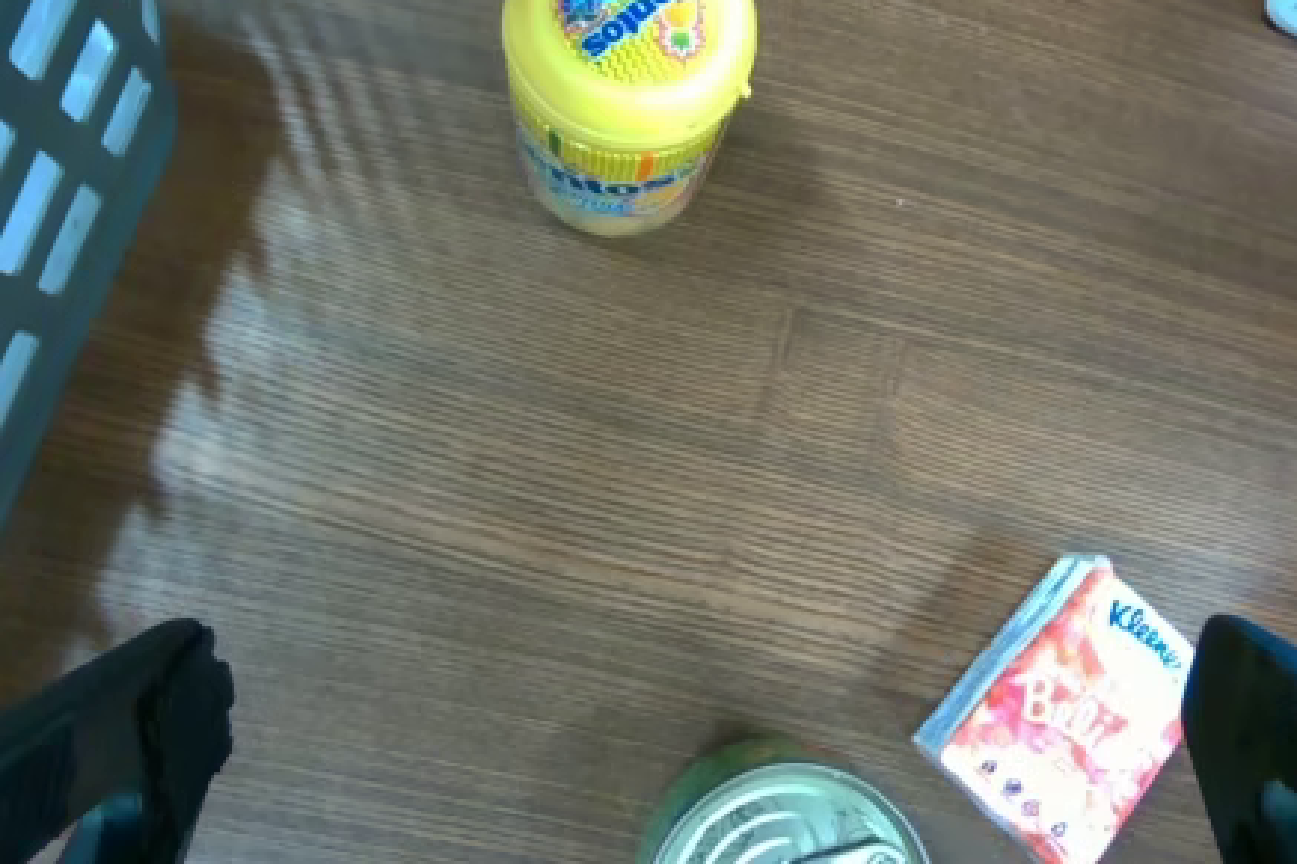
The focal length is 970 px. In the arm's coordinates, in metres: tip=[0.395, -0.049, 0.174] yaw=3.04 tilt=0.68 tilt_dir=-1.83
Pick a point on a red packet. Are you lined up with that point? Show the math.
Red packet: pixel (1052, 731)
Where the gripper would land if it went straight down: (616, 587)
Offset right in the picture ≈ 0.115 m
Offset up in the picture ≈ -0.036 m
Picture right, in the arm's axes = (cos(yaw), sin(yaw)) = (cos(3.04), sin(3.04)) = (-0.995, 0.101)
Picture up, in the arm's axes = (-sin(yaw), cos(yaw)) = (-0.101, -0.995)
Move = offset right × picture right + offset up × picture up = 0.115 × (-0.995, 0.101) + (-0.036) × (-0.101, -0.995) = (-0.111, 0.047) m
Target = tip + move = (0.395, -0.049) + (-0.111, 0.047) = (0.284, -0.002) m
Length of the move = √((-0.111)² + 0.047²) = 0.121 m
Lined up (within 0.02 m)? 0.121 ≥ 0.02, so no
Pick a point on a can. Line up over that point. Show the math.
Can: pixel (630, 22)
Where the gripper would land if it went straight down: (616, 587)
Offset right in the picture ≈ -0.005 m
Offset up in the picture ≈ 0.121 m
Picture right, in the arm's axes = (cos(yaw), sin(yaw)) = (cos(3.04), sin(3.04)) = (-0.995, 0.101)
Picture up, in the arm's axes = (-sin(yaw), cos(yaw)) = (-0.101, -0.995)
Move = offset right × picture right + offset up × picture up = -0.005 × (-0.995, 0.101) + 0.121 × (-0.101, -0.995) = (-0.007, -0.121) m
Target = tip + move = (0.395, -0.049) + (-0.007, -0.121) = (0.388, -0.170) m
Length of the move = √((-0.007)² + (-0.121)²) = 0.121 m
Lined up before the move (within 0.02 m)? 0.121 ≥ 0.02, so no
